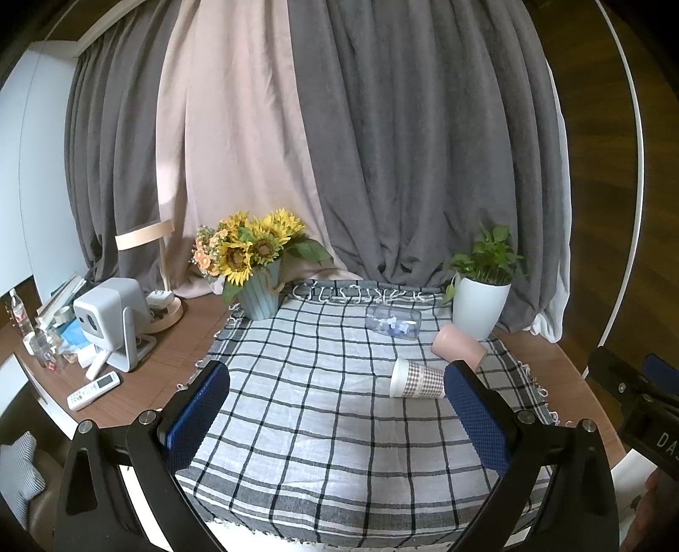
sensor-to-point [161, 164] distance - 0.59 m
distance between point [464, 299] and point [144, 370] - 0.75 m
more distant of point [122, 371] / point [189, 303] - point [189, 303]
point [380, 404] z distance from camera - 0.41 m
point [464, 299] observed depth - 0.54 m
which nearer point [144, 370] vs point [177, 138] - point [144, 370]
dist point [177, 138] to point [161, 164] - 0.09 m
